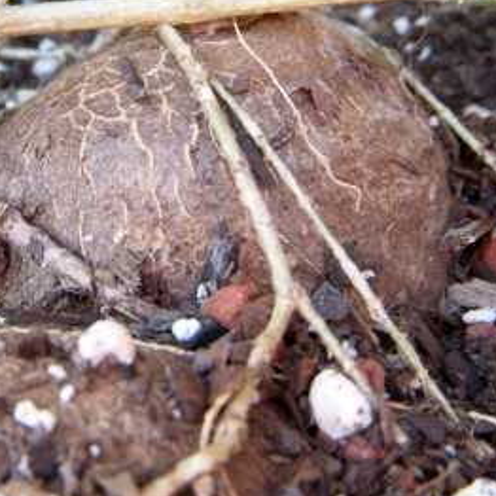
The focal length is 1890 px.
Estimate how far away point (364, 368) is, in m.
0.168
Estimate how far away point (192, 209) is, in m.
0.178
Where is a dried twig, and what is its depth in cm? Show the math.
Pixel: (339, 252)
Endpoints: (214, 82), (457, 419)
Span in pixels = sqrt((457 - 214)^2 + (419 - 82)^2) = 415 px
Actual span: about 3.8 cm
Distance = focal length * actual span / span in pixels = 1890 * 3.8 / 415 = 17.3 cm
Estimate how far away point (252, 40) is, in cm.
18.8
